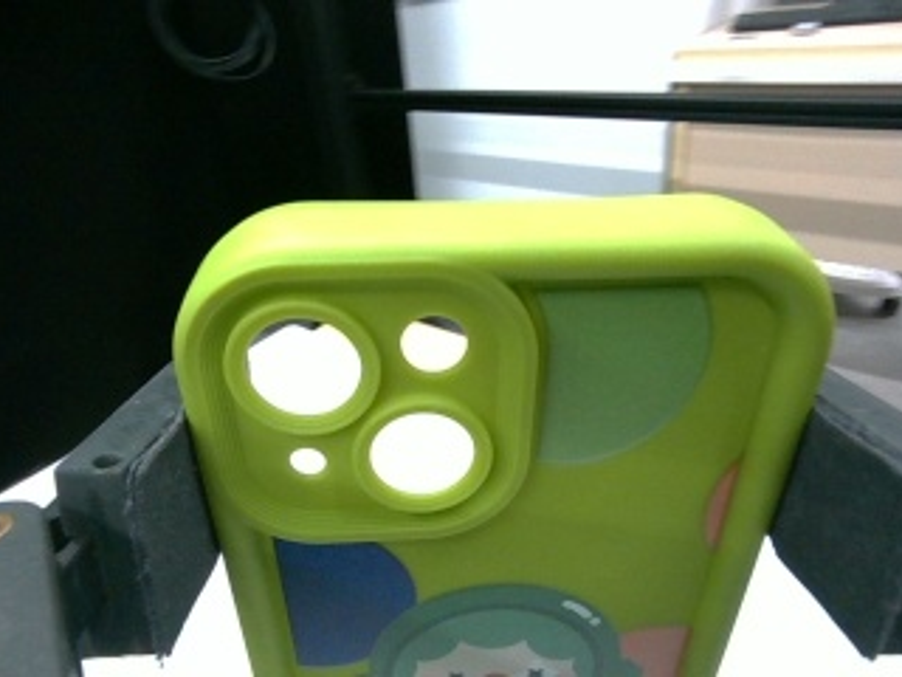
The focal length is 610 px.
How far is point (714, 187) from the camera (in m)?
1.346
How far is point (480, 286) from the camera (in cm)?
6.8
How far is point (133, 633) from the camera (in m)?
0.071
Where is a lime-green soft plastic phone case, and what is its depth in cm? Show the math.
Pixel: (489, 509)
Edges: (193, 435), (796, 435)
Span in pixels = 796 − 193 = 603 px
Actual span ≈ 7.6 cm
Distance = focal length × actual span ÷ span in pixels = 610 × 7.6 ÷ 603 = 7.7 cm
